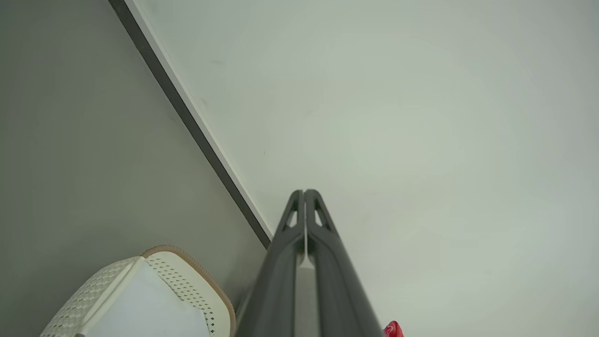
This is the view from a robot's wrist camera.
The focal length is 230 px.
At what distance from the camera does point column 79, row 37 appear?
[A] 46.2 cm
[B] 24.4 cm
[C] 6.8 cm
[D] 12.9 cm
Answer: A
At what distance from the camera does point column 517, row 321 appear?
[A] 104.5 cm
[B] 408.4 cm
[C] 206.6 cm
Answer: A
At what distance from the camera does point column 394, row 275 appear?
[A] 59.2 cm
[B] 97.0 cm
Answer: B
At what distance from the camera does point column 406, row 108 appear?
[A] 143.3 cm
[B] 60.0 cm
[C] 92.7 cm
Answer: B
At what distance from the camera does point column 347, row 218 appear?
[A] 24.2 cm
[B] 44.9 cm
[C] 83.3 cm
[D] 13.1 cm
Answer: C
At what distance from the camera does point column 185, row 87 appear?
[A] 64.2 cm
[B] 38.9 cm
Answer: A
